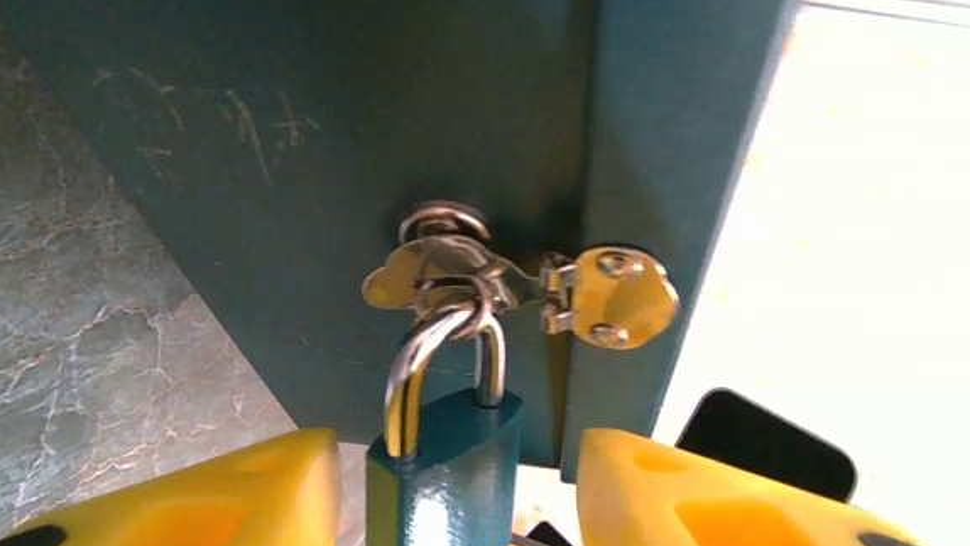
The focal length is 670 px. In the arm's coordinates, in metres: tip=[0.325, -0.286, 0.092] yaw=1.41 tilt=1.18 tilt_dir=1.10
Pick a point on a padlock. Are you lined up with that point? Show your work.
Padlock: at (445, 480)
Where the gripper would land if lowered vertically: (458, 460)
Gap right in the image ~ -0.008 m
Gap up in the image ~ 0.010 m, after correcting for the viewing angle (in raw pixels, the point is below the landing spot)
Image right, in the arm's axes = (cos(yaw), sin(yaw)) = (cos(1.41), sin(1.41)) = (0.160, 0.987)
Image up, in the arm's axes = (-sin(yaw), cos(yaw)) = (-0.987, 0.160)
Move = gap right * image right + gap up * image up = -0.008 * (0.160, 0.987) + 0.010 * (-0.987, 0.160) = (-0.011, -0.006) m
Target = tip + move = (0.325, -0.286) + (-0.011, -0.006) = (0.314, -0.292) m
Length of the move = sqrt((-0.011)**2 + (-0.006)**2) = 0.013 m
Lined up (within 0.02 m)? 0.013 < 0.02, so yes
